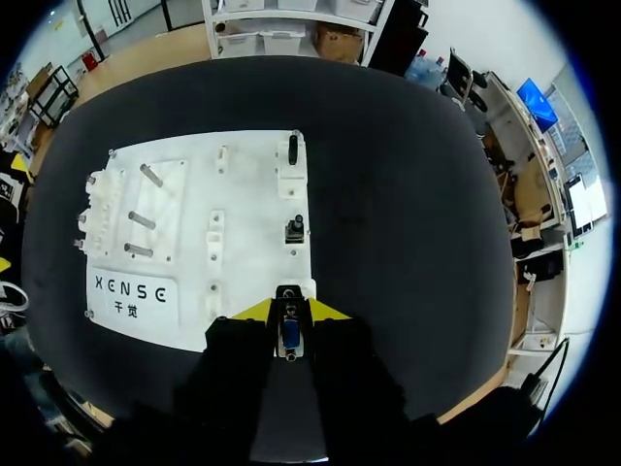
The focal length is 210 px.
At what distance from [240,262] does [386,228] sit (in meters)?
0.164

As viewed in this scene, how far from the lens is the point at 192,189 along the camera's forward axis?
202 millimetres

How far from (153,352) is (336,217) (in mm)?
260

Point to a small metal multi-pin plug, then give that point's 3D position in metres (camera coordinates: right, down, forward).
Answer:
(289, 333), at (-0.005, 0.056, 0.098)

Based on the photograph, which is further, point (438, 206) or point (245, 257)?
point (438, 206)

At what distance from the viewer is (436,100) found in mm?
324

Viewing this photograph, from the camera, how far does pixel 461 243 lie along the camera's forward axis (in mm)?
233

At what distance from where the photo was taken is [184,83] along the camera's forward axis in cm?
25.4

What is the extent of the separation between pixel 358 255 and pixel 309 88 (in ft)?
0.853

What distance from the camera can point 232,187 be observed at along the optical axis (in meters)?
0.207

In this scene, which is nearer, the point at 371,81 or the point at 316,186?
the point at 316,186

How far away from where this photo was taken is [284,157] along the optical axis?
0.201 metres

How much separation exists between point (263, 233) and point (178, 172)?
12.5 centimetres

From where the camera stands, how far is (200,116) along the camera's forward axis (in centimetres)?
23.6

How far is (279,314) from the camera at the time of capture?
104 millimetres

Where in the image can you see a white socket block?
[289, 289]

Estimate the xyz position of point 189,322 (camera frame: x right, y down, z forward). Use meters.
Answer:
(-0.109, 0.095, 0.167)

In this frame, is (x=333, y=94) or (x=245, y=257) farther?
(x=333, y=94)

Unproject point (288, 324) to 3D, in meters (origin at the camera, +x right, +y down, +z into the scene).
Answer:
(-0.006, 0.052, 0.101)
